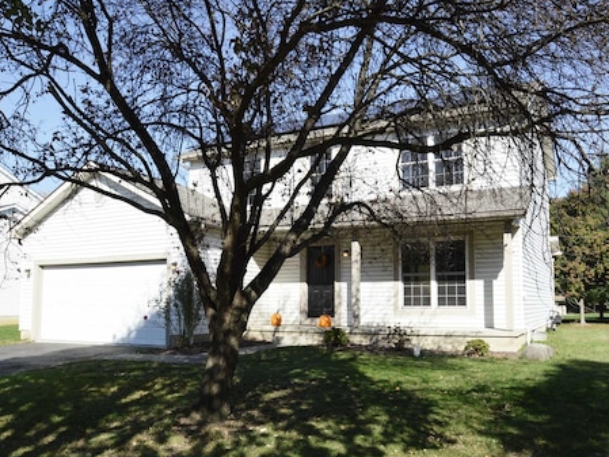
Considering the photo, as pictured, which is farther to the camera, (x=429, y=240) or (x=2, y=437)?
(x=429, y=240)

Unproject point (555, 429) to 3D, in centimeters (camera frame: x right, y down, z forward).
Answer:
(310, 248, 616)

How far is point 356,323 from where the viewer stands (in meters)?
15.1

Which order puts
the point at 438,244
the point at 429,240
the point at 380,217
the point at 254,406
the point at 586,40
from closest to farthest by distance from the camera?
the point at 586,40 < the point at 254,406 < the point at 380,217 < the point at 429,240 < the point at 438,244

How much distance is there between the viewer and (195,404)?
7038 mm

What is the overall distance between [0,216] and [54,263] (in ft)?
34.6

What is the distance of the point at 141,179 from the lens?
711 centimetres

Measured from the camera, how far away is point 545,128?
555cm

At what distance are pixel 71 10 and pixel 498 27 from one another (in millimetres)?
5760

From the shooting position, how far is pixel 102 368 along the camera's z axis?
10833mm

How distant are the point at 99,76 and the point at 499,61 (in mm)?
5156

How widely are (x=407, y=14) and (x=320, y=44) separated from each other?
1.48m

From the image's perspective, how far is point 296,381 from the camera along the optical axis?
30.3 ft

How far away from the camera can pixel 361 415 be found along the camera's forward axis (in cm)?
702

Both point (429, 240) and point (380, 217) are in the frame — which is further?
point (429, 240)

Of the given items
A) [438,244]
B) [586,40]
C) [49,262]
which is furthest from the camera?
[49,262]

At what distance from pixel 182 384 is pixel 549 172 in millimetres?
6802

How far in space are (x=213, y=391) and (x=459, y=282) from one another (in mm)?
9255

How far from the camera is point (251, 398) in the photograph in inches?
318

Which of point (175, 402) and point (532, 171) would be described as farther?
point (175, 402)

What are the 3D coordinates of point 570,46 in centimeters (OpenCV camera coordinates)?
(266, -182, 507)

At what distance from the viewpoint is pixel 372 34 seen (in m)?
6.35

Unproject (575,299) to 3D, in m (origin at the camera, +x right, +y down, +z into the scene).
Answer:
(14.03, 3.65, 25.88)
